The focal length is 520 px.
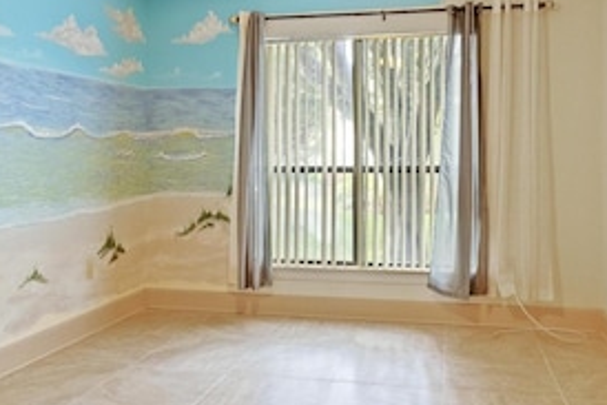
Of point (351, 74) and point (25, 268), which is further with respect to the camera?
point (351, 74)

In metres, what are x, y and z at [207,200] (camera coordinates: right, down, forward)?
(-0.70, -0.05, 4.01)

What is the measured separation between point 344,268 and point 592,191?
1735mm

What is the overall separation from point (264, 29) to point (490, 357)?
2.63 m

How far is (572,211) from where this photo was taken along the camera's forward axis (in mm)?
3360

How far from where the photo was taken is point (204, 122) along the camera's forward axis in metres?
3.97

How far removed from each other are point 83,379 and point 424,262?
2.17 meters

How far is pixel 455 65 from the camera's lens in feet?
11.0

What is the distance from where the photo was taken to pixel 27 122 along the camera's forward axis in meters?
2.96

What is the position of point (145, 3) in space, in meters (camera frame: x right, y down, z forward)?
(-1.20, -1.56, 3.98)

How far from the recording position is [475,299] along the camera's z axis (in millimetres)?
3515

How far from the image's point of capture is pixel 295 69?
148 inches

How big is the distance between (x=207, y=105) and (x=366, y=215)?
1461 millimetres

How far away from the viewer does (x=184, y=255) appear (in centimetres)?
408

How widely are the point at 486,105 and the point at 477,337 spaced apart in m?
1.50

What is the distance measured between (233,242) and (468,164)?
1.71m

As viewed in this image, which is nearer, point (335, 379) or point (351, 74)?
point (335, 379)

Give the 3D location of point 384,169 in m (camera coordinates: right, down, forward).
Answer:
(0.59, -0.26, 3.66)

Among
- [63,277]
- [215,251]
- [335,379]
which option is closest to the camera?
[335,379]

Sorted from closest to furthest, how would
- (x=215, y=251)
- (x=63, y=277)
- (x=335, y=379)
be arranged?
(x=335, y=379) < (x=63, y=277) < (x=215, y=251)

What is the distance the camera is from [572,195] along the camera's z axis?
3351 millimetres

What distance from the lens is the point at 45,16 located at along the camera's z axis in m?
3.03

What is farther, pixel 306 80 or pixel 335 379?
pixel 306 80
